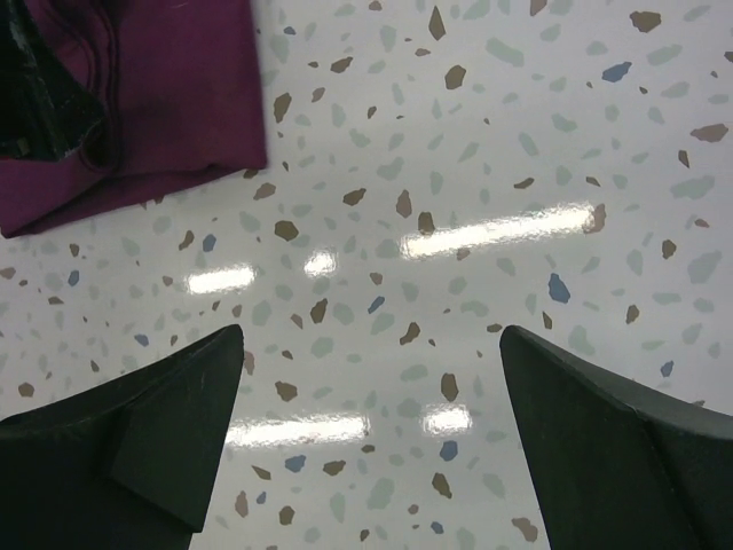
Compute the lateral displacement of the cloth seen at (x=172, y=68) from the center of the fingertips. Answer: 16.4 centimeters to the left
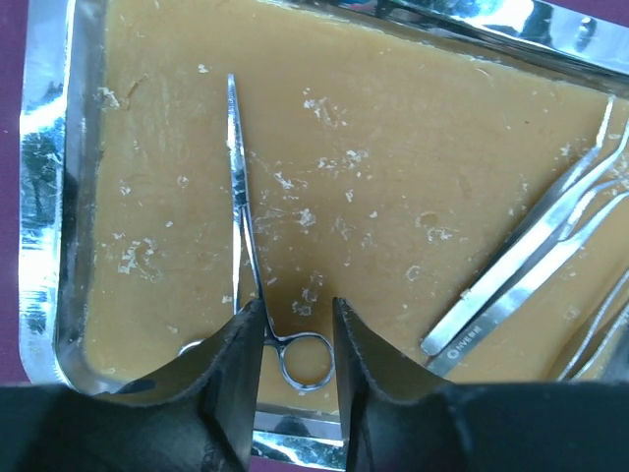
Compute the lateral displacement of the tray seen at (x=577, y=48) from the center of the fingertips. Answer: 9.4 centimeters to the right
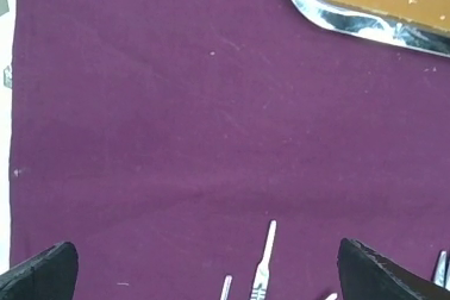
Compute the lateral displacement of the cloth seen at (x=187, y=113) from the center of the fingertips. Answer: 1.9 centimeters to the left
